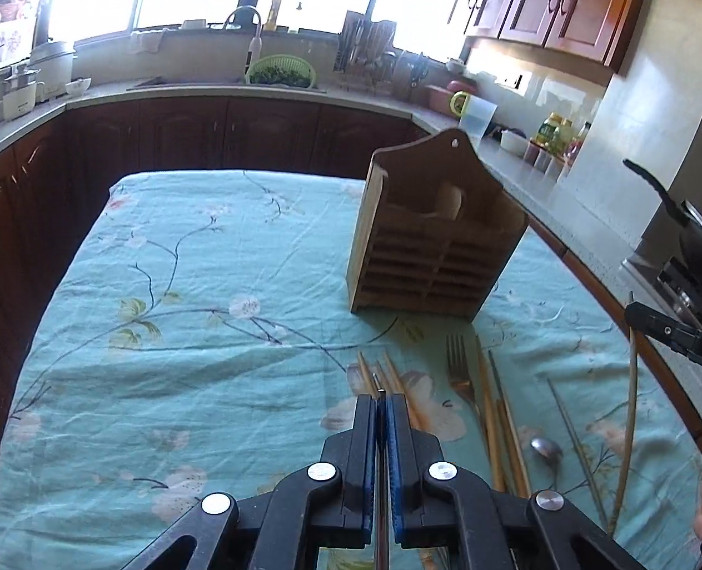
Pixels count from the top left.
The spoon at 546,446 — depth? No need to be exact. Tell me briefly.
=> Roughly 25 cm from the viewpoint.
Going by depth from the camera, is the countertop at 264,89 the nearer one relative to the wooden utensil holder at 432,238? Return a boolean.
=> False
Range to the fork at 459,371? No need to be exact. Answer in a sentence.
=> The camera is 31 cm from the fork at 459,371.
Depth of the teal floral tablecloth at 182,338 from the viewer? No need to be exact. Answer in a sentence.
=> The camera is 27 cm from the teal floral tablecloth at 182,338.
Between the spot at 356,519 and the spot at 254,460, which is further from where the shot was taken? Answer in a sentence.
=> I think the spot at 254,460.
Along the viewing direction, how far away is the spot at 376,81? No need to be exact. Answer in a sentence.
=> I'd say 148 cm.
